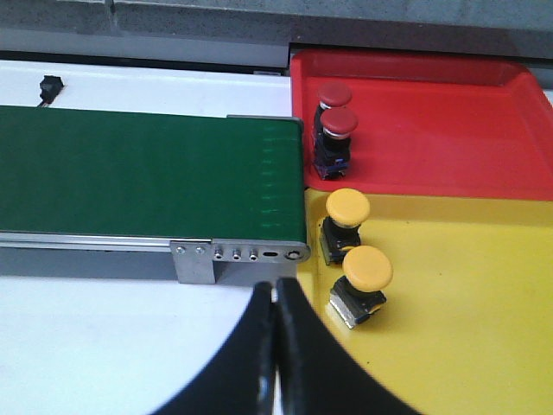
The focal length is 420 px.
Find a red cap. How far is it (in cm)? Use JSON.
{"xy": [333, 92], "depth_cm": 44.9}
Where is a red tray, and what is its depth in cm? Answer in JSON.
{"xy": [452, 125], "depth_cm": 53.9}
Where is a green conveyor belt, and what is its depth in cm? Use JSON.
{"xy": [106, 173], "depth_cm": 37.8}
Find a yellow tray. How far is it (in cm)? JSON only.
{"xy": [458, 341], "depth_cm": 36.3}
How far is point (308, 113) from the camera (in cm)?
53.6
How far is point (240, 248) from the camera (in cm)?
34.2
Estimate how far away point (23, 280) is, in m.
0.39
